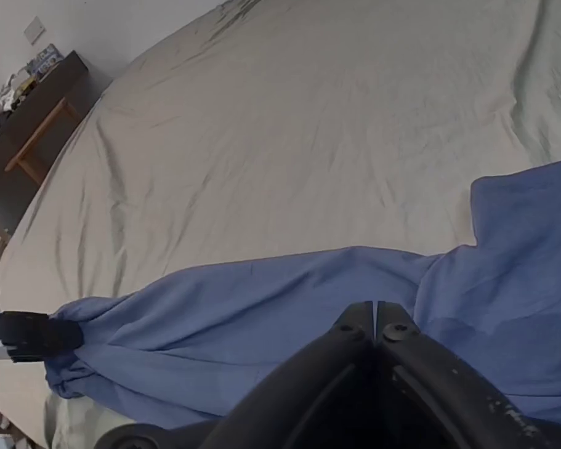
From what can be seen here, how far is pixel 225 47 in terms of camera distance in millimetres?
825

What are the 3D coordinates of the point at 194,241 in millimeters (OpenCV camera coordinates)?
(-102, 21, 412)

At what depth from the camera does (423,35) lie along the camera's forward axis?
0.412m

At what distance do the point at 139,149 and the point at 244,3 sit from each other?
0.732m

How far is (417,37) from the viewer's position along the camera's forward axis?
0.416 meters

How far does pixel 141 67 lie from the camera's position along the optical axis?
50.31 inches

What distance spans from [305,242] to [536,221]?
0.195m

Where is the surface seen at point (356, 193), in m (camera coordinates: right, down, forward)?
(0.070, -0.029, 0.320)

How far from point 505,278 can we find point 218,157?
0.400 metres

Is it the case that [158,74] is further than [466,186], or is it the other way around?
[158,74]

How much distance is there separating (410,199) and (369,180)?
5.0 centimetres

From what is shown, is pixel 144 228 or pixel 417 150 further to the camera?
pixel 144 228

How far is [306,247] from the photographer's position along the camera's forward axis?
0.316m

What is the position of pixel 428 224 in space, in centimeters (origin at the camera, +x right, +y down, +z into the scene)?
(11.6, 0.2, 25.9)

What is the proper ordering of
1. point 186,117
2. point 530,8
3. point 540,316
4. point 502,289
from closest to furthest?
point 540,316 → point 502,289 → point 530,8 → point 186,117

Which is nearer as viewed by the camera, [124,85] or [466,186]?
[466,186]

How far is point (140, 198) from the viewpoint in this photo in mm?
558

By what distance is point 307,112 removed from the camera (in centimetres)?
44.1

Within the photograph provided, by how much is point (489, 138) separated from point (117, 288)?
1.565 ft

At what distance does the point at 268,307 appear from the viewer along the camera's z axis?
296 millimetres

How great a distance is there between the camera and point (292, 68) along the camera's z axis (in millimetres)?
546

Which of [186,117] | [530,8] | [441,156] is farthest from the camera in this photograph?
[186,117]

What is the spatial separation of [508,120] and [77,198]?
850 mm
